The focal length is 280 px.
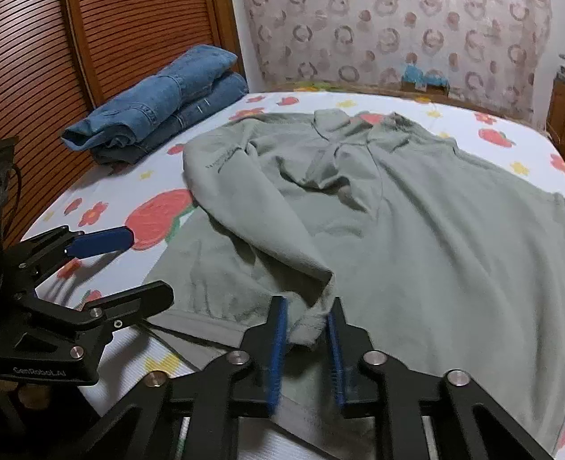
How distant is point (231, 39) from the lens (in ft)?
4.31

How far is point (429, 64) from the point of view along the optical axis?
57.57 inches

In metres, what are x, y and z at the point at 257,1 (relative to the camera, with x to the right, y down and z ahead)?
(-0.242, -1.767, 1.689)

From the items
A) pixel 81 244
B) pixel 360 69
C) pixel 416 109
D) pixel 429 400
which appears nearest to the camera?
pixel 429 400

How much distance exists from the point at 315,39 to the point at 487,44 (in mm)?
1201

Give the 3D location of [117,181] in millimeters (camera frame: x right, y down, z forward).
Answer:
(-234, -68, 352)

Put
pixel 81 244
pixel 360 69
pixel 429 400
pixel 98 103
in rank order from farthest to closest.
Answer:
pixel 360 69, pixel 98 103, pixel 81 244, pixel 429 400

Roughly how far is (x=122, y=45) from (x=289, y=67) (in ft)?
4.90

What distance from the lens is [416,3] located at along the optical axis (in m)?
1.24

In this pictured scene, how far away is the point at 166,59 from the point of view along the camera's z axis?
97.2 centimetres

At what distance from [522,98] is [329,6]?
145.2cm

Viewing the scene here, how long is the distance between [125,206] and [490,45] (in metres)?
2.05

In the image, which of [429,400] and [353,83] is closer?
[429,400]

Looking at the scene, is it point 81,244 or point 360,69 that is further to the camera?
point 360,69

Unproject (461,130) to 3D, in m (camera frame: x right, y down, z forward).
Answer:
(0.233, -0.134, 0.308)

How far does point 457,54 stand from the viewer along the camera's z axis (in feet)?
4.31

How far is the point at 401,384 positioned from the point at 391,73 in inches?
80.32

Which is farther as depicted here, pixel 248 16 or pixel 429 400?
pixel 248 16

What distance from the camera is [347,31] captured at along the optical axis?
158.1 cm

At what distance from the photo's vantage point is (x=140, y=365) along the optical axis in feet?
0.47

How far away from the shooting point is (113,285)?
20.4 centimetres

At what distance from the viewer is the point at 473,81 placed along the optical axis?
1.37 meters

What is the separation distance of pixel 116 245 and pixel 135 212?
0.07 m
